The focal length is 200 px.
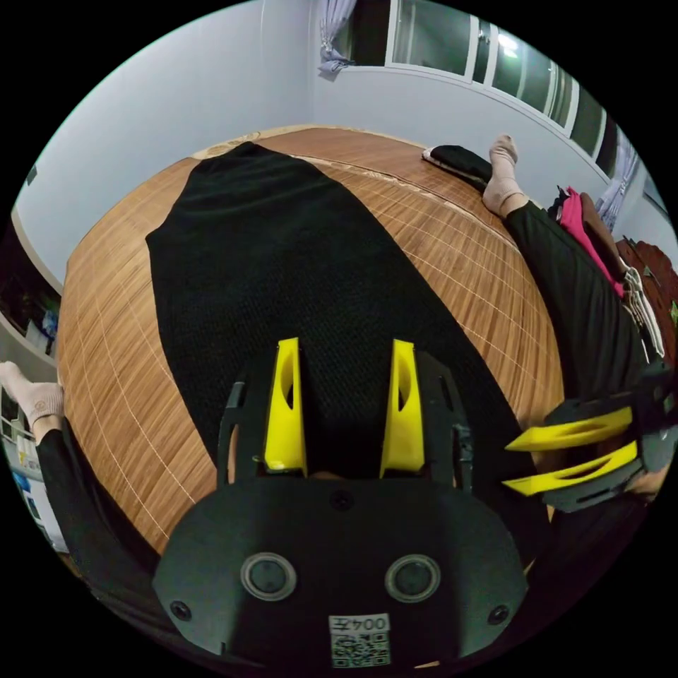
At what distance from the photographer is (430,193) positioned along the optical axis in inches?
15.22

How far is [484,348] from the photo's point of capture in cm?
21.7

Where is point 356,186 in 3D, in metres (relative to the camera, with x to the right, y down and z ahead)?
(0.035, -0.362, 0.368)

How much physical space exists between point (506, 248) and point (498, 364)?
31.1 cm

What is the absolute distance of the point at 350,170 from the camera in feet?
1.37

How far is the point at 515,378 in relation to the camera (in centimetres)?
20.1

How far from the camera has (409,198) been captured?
36.0 centimetres

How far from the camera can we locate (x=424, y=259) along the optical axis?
0.895 ft

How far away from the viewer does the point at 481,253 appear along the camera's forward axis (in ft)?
0.97

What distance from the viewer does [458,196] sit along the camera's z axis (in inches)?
16.08

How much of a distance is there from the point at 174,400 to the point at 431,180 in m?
0.77

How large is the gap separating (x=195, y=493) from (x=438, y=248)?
466 millimetres

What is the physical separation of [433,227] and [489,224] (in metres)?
0.22

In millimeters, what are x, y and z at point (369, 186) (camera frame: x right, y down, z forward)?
(65, -368, 373)

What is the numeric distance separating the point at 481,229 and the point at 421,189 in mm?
185

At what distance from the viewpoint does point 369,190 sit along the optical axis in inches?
14.30

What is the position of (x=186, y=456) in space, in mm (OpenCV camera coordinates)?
(-160, 115, 149)
